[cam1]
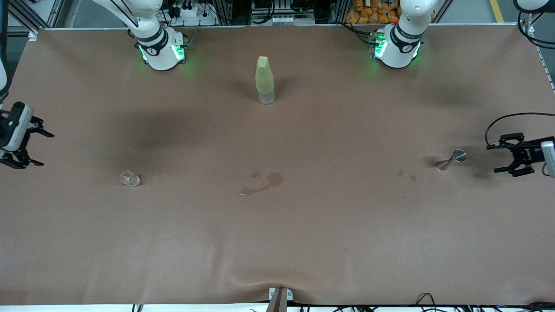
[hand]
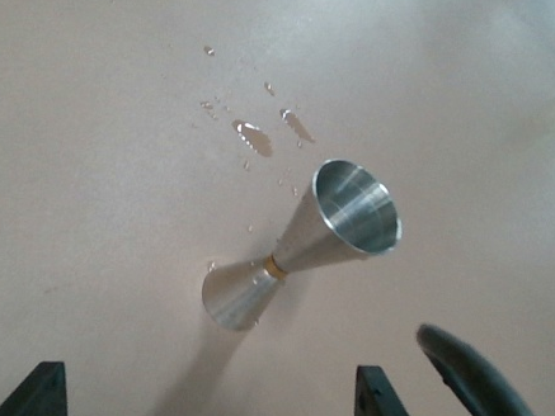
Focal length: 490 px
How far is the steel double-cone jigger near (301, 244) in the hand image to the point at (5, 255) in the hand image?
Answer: 14.8 centimeters.
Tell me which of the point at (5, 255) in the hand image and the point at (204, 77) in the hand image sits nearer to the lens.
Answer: The point at (5, 255) in the hand image.
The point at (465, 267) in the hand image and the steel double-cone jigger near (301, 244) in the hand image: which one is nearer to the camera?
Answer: The steel double-cone jigger near (301, 244) in the hand image.
